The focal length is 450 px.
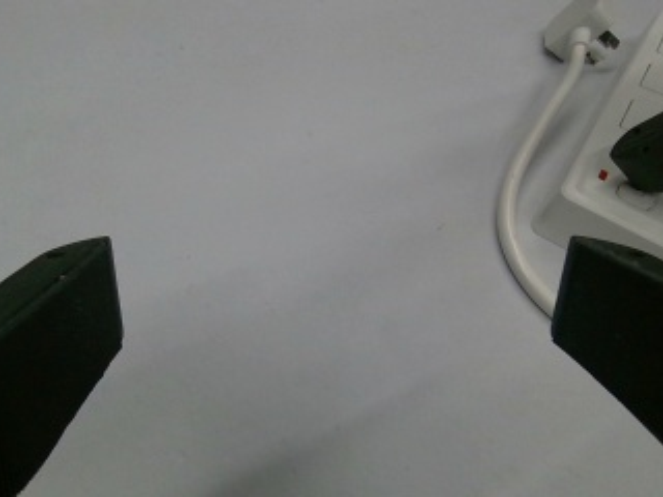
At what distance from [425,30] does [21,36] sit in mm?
242

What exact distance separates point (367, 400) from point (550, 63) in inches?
9.99

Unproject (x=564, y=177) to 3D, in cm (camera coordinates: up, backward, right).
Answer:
(3.0, -19.5, 9.8)

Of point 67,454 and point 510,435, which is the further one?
point 510,435

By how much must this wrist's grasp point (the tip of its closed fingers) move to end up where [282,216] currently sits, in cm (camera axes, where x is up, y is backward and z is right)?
(1.6, -7.7, -2.4)

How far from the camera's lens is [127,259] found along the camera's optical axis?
0.547ft

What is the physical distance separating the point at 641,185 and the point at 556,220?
1.30 inches

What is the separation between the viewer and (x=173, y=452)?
0.131 meters

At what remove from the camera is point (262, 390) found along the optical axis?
5.74 inches

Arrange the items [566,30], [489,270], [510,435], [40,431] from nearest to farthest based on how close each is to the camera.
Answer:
1. [40,431]
2. [510,435]
3. [489,270]
4. [566,30]

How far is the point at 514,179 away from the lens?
0.207 m

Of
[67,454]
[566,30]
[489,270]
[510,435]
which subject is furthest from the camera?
[566,30]

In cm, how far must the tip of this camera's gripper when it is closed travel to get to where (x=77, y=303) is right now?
6.1

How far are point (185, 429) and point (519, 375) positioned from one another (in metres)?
0.114

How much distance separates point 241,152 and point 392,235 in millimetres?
80

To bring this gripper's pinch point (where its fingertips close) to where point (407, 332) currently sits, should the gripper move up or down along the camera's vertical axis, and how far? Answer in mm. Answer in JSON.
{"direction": "down", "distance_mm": 29}

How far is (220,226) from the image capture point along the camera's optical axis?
0.597 ft

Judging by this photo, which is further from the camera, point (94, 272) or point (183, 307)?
point (183, 307)

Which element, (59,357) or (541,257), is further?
(541,257)

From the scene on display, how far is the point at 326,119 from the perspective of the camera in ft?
0.756

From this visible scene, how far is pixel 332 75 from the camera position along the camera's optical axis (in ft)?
0.832

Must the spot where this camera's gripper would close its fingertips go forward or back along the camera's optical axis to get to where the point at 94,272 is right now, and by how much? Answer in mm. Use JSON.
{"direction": "back", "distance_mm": 34}

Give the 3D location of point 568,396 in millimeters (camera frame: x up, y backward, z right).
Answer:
(-51, -160, 82)

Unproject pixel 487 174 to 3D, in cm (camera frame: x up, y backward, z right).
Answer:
(3.6, -22.2, 7.5)

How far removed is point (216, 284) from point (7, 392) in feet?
0.355

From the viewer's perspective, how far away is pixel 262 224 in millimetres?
185

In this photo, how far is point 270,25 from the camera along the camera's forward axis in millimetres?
277
